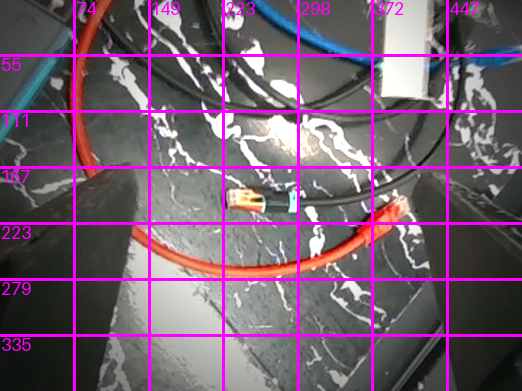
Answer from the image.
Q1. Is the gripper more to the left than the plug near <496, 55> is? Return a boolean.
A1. True

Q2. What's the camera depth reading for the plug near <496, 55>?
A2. About 44.6 cm.

